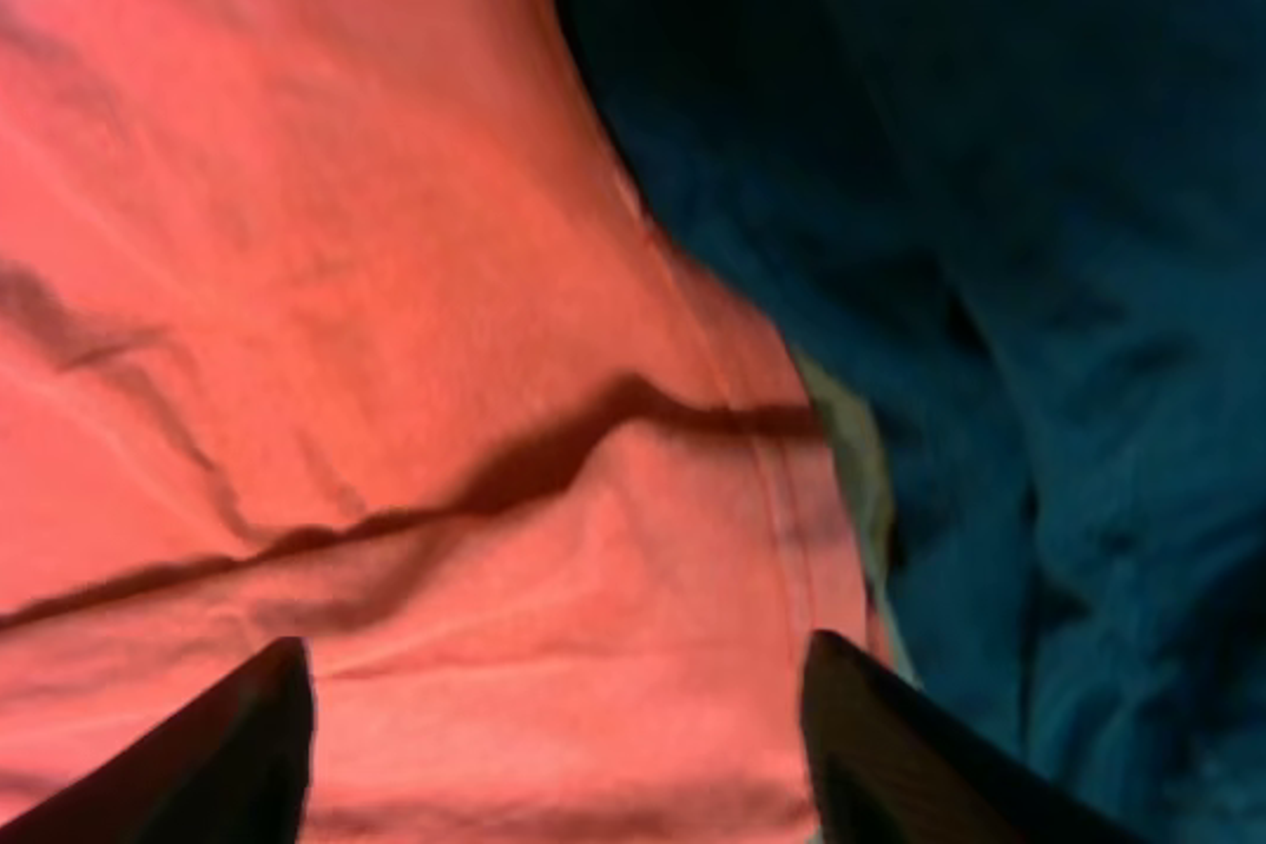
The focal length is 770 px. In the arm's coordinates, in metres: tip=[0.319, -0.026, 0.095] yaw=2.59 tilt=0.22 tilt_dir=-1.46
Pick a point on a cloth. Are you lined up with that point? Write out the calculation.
Cloth: at (986, 175)
Going straight down, the gripper lands at: (611, 446)
Gap right in the picture ≈ 0.075 m
Gap up in the picture ≈ 0.066 m
Picture right, in the arm's axes = (cos(yaw), sin(yaw)) = (cos(2.59), sin(2.59)) = (-0.852, 0.524)
Picture up, in the arm's axes = (-sin(yaw), cos(yaw)) = (-0.524, -0.852)
Move = gap right · picture right + gap up · picture up = 0.075 · (-0.852, 0.524) + 0.066 · (-0.524, -0.852) = (-0.098, -0.017) m
Target = tip + move = (0.319, -0.026) + (-0.098, -0.017) = (0.221, -0.043) m
Distance to move = √((-0.098)² + (-0.017)²) = 0.099 m
Lined up (within 0.02 m)? 0.099 ≥ 0.02, so no
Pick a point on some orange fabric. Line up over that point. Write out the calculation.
Orange fabric: at (279, 368)
Going straight down, the gripper lands at: (611, 446)
Gap right in the picture ≈ -0.090 m
Gap up in the picture ≈ 0.018 m
Picture right, in the arm's axes = (cos(yaw), sin(yaw)) = (cos(2.59), sin(2.59)) = (-0.852, 0.524)
Picture up, in the arm's axes = (-sin(yaw), cos(yaw)) = (-0.524, -0.852)
Move = gap right · picture right + gap up · picture up = -0.090 · (-0.852, 0.524) + 0.018 · (-0.524, -0.852) = (0.067, -0.062) m
Target = tip + move = (0.319, -0.026) + (0.067, -0.062) = (0.386, -0.088) m
Distance to move = √(0.067² + (-0.062)²) = 0.091 m
Lined up already (within 0.02 m)? 0.091 ≥ 0.02, so no
